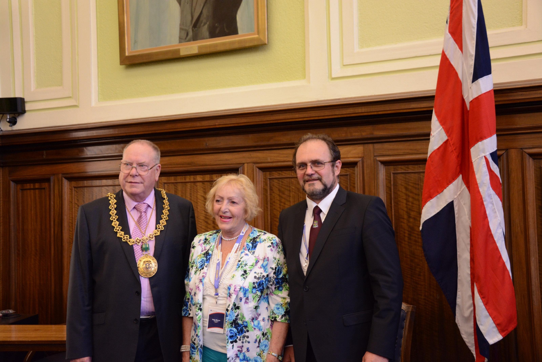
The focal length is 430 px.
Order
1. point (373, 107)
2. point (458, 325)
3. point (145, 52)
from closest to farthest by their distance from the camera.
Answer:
point (458, 325) → point (373, 107) → point (145, 52)

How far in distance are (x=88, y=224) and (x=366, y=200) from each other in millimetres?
1626

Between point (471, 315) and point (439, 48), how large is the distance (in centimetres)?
181

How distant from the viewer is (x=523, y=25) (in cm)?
288

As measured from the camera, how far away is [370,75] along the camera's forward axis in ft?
10.6

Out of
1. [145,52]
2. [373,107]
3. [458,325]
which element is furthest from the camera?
[145,52]

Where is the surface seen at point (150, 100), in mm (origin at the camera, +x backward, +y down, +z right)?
(-3801, -715, -1069)

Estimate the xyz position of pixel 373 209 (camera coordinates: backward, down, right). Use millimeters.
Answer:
(-2215, 146, 530)

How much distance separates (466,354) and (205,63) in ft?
9.75

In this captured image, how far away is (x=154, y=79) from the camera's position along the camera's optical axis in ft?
12.5

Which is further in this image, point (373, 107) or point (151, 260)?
point (373, 107)

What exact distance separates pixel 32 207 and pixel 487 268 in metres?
3.93

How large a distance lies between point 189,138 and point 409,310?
2.20 meters

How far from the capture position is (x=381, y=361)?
2.03 m

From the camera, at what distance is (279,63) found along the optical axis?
349cm

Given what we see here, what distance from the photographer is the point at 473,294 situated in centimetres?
226

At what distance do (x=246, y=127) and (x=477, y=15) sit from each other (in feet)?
5.86

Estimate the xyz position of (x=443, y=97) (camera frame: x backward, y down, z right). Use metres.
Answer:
(-2.46, -0.48, 0.99)

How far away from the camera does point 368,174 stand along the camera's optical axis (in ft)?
10.4

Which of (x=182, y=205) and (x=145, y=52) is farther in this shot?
(x=145, y=52)

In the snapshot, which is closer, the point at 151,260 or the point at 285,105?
the point at 151,260

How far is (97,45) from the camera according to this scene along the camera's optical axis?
4000 mm

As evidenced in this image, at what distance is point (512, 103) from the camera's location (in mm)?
2814
